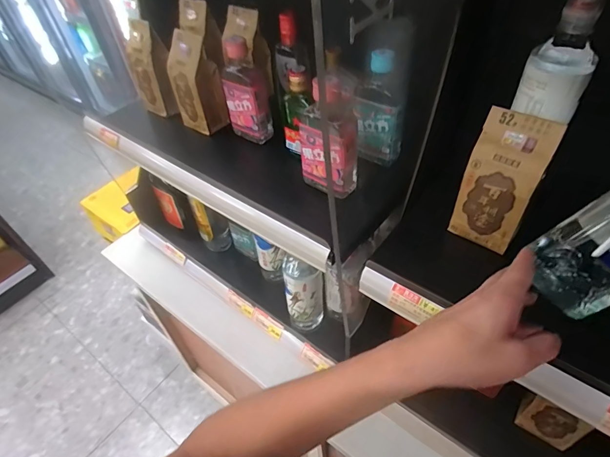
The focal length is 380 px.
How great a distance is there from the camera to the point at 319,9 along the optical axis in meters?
0.233

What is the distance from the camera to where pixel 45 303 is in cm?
164.8

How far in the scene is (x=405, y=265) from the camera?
489 millimetres

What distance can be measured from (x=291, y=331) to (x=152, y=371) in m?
1.022

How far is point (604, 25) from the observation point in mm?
526

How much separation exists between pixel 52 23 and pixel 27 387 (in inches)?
81.50

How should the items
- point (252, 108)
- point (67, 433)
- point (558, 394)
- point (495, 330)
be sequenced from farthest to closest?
point (67, 433), point (252, 108), point (558, 394), point (495, 330)

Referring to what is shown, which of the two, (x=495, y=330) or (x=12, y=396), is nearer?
(x=495, y=330)

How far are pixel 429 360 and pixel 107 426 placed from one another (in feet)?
4.680

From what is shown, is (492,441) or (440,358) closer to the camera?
(440,358)

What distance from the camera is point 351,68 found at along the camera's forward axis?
53.3cm

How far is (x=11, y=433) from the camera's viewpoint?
1.325m

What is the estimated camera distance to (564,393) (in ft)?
1.068

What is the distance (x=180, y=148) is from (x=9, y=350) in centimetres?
142.6

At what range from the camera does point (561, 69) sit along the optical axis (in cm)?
38.4

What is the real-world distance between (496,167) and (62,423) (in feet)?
5.333

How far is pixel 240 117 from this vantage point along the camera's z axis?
59.3cm

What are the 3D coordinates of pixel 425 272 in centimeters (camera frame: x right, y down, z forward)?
(15.7, 5.7, 49.4)

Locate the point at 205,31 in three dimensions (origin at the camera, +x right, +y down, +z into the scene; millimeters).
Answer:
(-183, -361, 697)

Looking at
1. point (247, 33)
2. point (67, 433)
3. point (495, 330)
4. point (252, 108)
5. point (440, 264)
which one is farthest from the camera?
point (67, 433)

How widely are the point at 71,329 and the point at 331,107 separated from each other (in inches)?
63.07

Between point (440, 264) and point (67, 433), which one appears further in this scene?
point (67, 433)

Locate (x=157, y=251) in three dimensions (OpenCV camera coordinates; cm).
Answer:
(-32.5, 5.0, 83.6)
